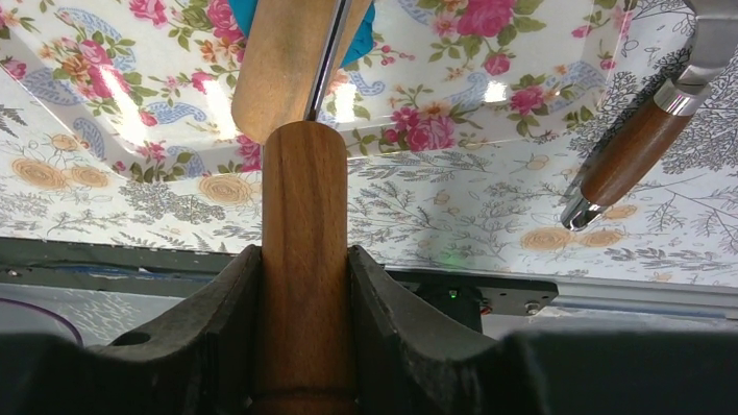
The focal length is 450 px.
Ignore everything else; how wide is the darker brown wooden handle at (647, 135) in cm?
2.5 centimetres.

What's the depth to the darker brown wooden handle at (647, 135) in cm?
23.2 centimetres.

